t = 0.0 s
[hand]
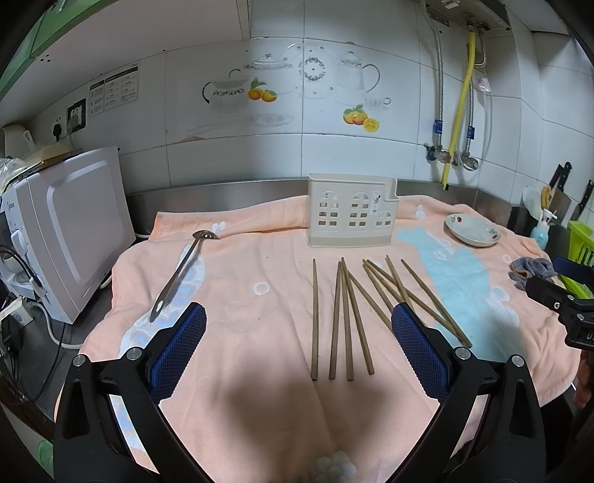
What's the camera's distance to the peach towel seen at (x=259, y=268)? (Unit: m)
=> approx. 0.397 m
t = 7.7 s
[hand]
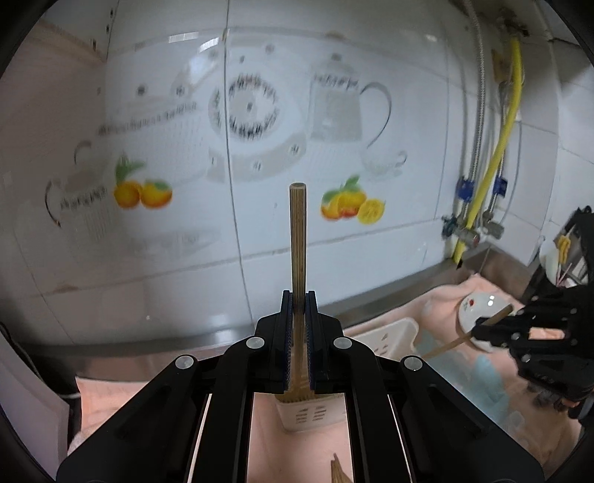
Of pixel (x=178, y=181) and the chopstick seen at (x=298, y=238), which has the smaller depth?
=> the chopstick seen at (x=298, y=238)
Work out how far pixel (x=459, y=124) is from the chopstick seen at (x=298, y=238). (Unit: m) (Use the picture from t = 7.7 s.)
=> approx. 0.390 m
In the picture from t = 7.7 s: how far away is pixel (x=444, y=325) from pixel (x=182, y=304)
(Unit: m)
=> approx. 0.498 m
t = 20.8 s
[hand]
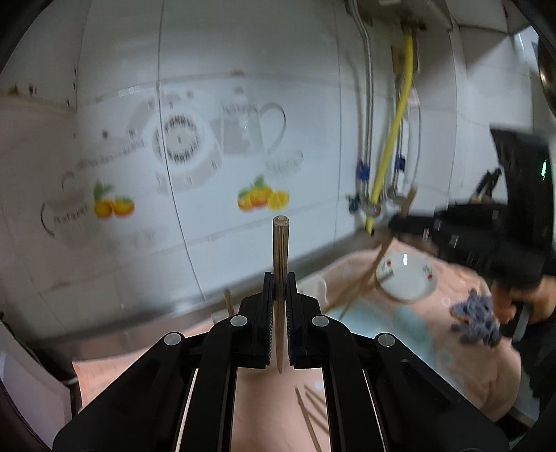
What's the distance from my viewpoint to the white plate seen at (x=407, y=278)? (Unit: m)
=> approx. 0.509 m
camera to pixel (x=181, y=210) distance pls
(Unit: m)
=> approx. 0.295 m
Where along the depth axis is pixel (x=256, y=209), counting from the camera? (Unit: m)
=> approx. 0.365 m
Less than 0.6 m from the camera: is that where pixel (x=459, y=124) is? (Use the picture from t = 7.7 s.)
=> yes
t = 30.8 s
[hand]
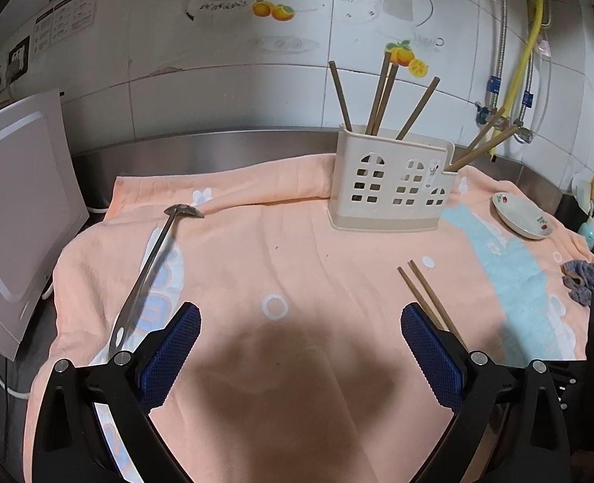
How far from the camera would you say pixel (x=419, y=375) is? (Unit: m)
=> approx. 0.187 m
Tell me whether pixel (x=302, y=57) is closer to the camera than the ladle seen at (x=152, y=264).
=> no
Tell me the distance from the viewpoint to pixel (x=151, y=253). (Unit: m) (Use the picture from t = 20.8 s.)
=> approx. 0.290 m
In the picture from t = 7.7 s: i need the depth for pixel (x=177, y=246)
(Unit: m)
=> approx. 0.221 m
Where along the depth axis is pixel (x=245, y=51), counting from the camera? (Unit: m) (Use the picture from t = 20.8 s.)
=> approx. 0.242 m
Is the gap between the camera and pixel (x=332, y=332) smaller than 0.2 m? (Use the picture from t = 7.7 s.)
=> yes
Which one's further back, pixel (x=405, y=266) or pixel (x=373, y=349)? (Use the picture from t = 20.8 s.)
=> pixel (x=405, y=266)
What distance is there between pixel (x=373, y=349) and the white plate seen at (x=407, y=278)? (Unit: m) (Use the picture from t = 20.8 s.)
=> approx. 0.559 m
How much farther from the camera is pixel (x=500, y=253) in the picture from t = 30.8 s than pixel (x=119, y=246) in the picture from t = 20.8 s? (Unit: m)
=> 0.082 m
